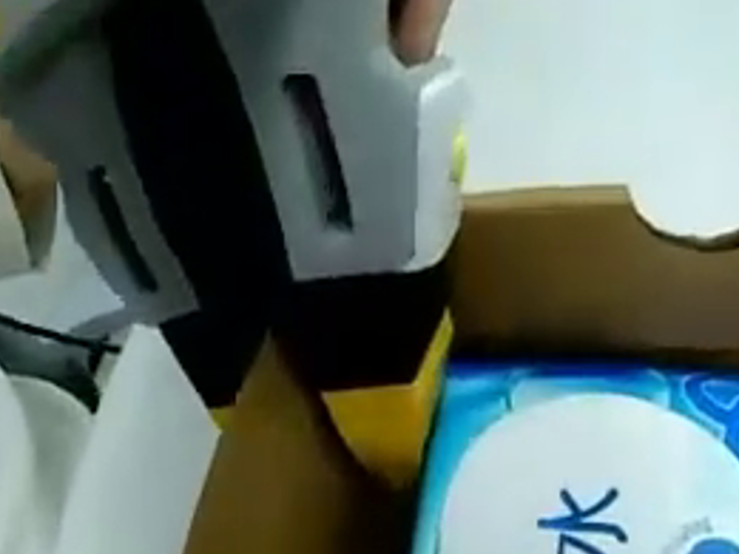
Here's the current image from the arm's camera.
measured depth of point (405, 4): 87 mm.
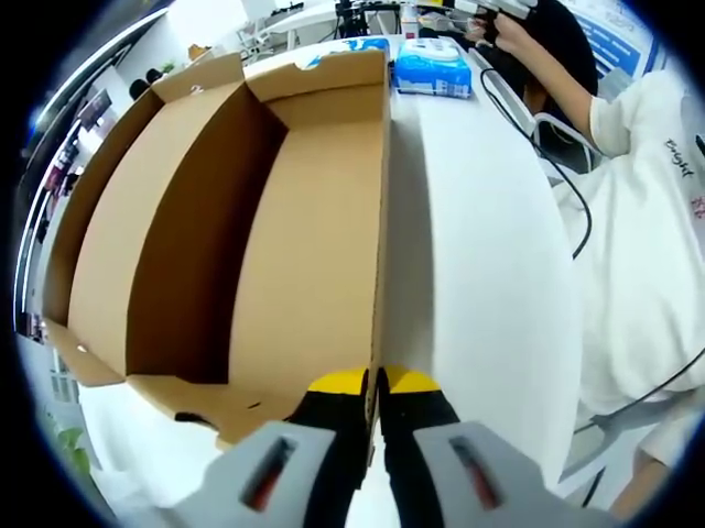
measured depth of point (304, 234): 181 mm.
